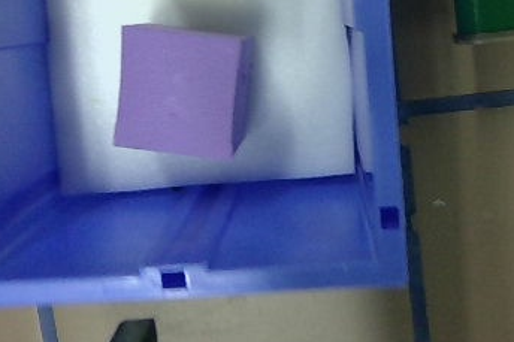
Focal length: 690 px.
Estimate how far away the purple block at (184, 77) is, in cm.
33.9
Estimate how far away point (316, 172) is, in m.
0.40
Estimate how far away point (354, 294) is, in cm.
44.7
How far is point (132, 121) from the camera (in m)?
0.34
